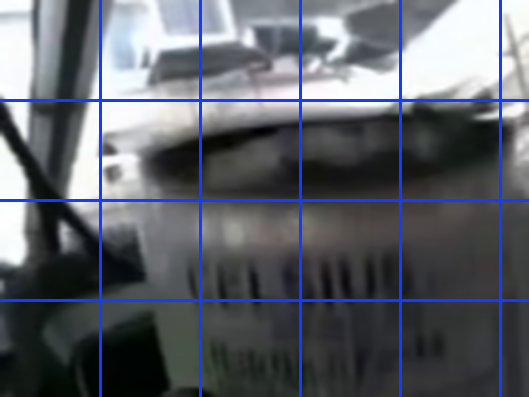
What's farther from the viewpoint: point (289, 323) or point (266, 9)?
The more distant is point (266, 9).
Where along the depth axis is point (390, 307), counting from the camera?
That's 0.12 m.
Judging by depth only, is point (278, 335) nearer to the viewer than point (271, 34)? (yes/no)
yes
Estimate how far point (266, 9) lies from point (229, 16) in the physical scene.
Approximately 0.25 m.
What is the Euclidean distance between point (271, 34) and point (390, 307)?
Estimated: 4.07 m.
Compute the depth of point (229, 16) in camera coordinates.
I'd say 3.90 m.
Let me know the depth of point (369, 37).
I'd say 4.20 m.
